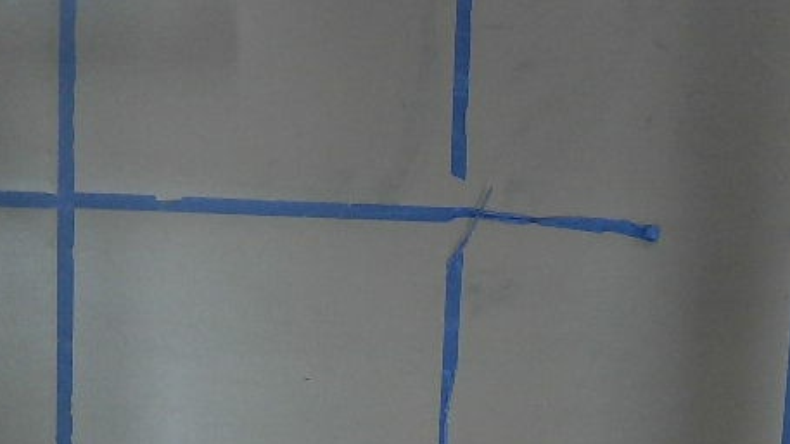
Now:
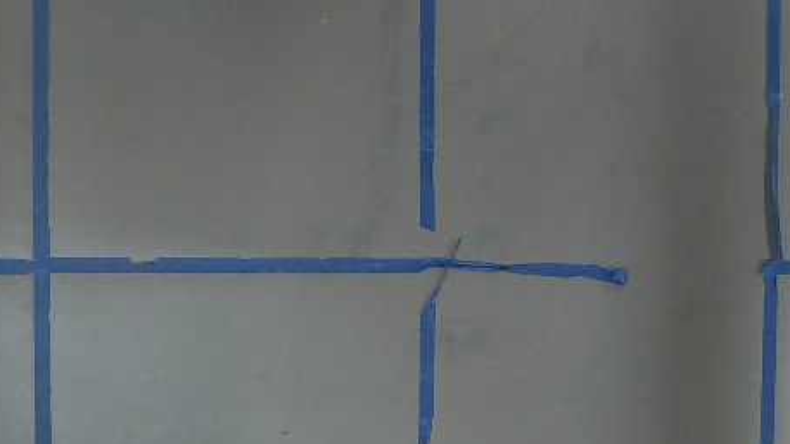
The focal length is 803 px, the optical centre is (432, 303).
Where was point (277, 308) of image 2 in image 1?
[303, 253]
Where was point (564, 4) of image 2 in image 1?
out of view
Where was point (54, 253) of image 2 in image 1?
[79, 188]
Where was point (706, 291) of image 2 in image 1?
[738, 251]
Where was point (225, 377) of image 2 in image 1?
[248, 321]
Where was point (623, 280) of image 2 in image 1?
[653, 237]
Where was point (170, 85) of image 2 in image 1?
[199, 19]
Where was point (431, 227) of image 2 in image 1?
[461, 175]
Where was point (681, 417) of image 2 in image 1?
[707, 378]
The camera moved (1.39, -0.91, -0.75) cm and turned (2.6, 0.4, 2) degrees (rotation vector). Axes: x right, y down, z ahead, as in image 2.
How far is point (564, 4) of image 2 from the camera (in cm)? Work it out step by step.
In image 1: out of view, so can't triangulate
Depth by eye ≈ 53.2 cm
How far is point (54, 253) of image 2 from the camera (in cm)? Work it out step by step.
In image 1: (79, 188)
Lens distortion: small
Corrected for the turn = (79, 188) rotated by (-2.6, -0.4, -2) degrees = (71, 237)
Disparity in x = 71 − 54 = 17 px
Pixels from centre = 71 − 432 = -361 px
Depth = (focal length × move right − pixels from centre × move ahead) ÷ disparity = (803 × 1.39 − (-361) × (-0.75)) ÷ 17 = (1116.17 − 270.75) ÷ 17 = 845.42 ÷ 17 = 49.7 cm
